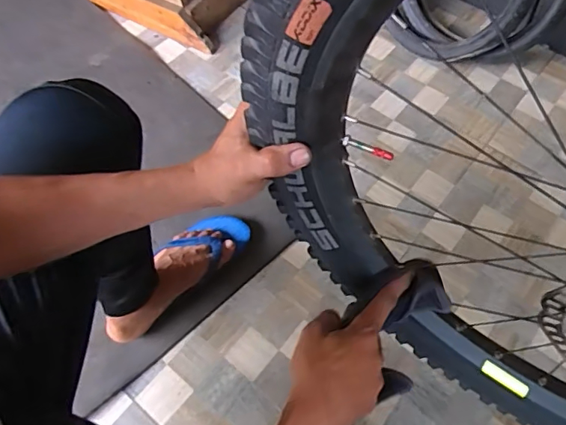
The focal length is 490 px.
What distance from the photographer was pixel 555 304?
309 millimetres

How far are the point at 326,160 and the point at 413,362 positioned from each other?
557 millimetres

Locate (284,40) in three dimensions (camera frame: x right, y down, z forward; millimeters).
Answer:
(3, -101, 282)

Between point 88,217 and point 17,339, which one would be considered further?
point 17,339

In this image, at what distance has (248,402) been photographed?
82.3 cm

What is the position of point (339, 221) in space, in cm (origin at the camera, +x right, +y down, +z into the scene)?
(5.6, 0.6, 46.2)

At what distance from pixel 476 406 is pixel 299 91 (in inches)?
26.28

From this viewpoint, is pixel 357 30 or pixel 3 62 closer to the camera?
pixel 357 30

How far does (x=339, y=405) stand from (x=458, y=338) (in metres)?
0.187

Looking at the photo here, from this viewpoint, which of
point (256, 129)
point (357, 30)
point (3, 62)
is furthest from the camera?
point (3, 62)

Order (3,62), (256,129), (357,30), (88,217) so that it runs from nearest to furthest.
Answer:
(357,30)
(256,129)
(88,217)
(3,62)

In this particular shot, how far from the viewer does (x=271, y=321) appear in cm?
88.2

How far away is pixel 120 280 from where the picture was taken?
720mm

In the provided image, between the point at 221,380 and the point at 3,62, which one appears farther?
the point at 3,62

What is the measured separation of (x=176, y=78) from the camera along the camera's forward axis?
1.173 metres

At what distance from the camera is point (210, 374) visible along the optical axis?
2.804ft

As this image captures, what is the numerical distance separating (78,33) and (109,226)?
0.983 m

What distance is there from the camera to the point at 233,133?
42.3 cm

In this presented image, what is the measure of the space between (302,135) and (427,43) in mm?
873

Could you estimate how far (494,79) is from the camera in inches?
42.76

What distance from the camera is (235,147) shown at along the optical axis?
41.3 cm

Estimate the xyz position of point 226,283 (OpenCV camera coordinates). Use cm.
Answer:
(-9.3, 12.2, 92.2)

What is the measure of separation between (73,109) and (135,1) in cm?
82.4
